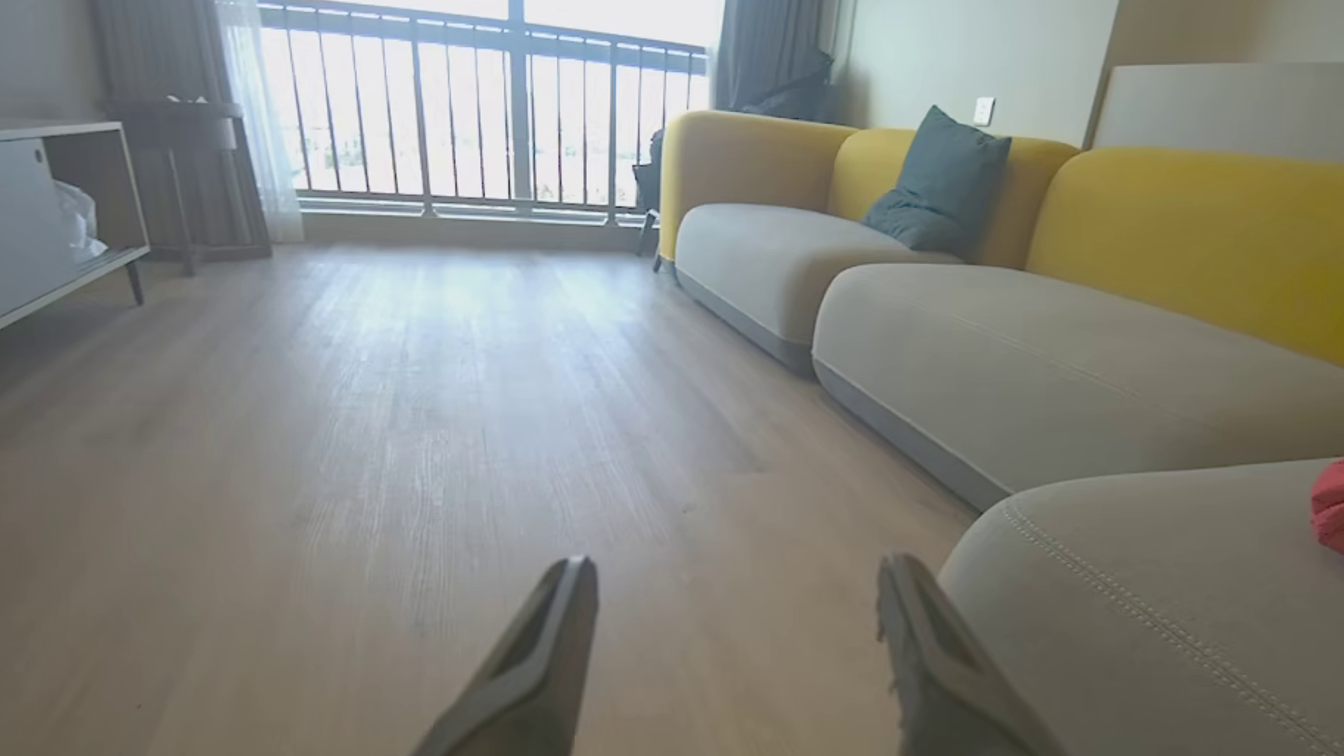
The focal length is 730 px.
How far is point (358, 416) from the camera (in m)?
1.441
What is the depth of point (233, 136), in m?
2.332
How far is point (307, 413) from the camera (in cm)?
143.2
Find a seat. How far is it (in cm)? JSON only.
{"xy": [1220, 687], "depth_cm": 43.3}
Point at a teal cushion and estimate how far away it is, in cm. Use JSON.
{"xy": [948, 189], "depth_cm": 180.2}
